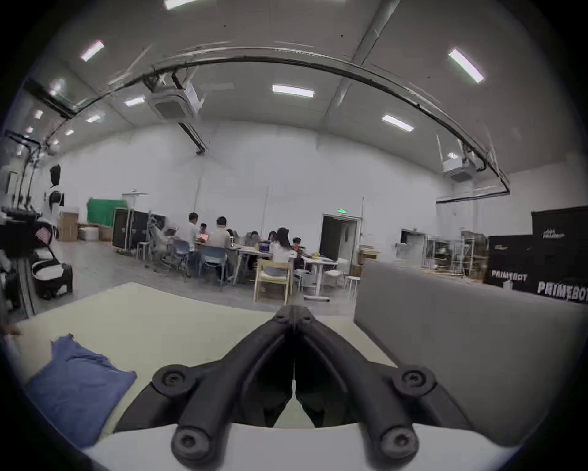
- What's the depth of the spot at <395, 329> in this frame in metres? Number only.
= 0.74
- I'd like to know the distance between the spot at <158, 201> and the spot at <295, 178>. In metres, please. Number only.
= 5.42
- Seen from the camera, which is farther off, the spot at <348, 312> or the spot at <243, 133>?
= spot at <243, 133>
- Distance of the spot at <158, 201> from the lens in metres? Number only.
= 5.37
